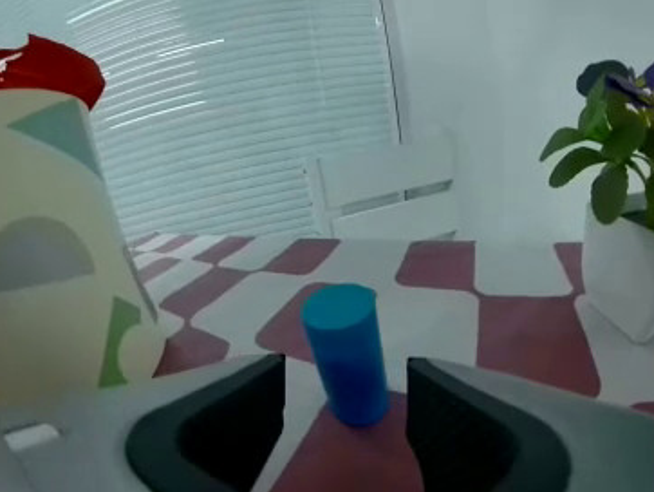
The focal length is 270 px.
(1) Can you tell how far the blue cylinder block is from the camera? Reply in plain English.
Solution: The depth of the blue cylinder block is 0.092 m.
(2) Looking at the blue cylinder block, how wide is it? Reply in plain English.
Solution: The real width of the blue cylinder block is roughly 0.026 m.
